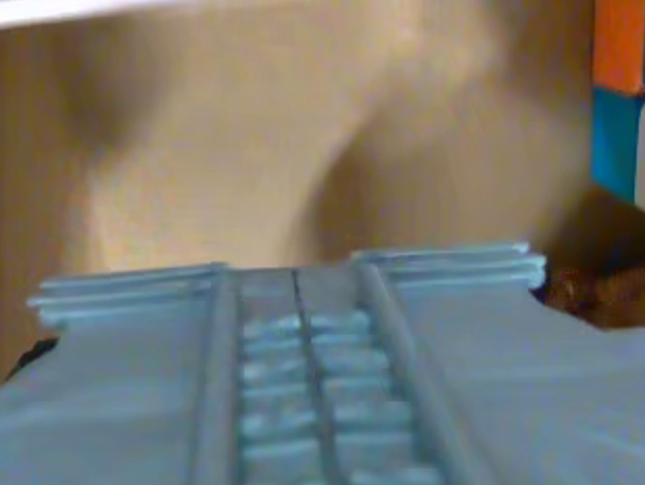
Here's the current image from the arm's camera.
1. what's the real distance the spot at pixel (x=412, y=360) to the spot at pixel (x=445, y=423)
0.010 m
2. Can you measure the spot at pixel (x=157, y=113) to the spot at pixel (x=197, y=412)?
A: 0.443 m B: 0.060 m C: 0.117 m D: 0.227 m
C
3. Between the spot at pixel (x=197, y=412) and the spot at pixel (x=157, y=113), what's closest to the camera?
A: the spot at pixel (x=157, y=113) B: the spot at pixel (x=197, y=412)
B
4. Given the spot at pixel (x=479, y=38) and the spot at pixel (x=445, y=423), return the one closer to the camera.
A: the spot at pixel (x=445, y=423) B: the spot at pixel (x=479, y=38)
A
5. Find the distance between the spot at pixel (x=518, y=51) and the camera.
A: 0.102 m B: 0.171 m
B
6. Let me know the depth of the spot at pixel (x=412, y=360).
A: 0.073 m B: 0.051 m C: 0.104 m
A
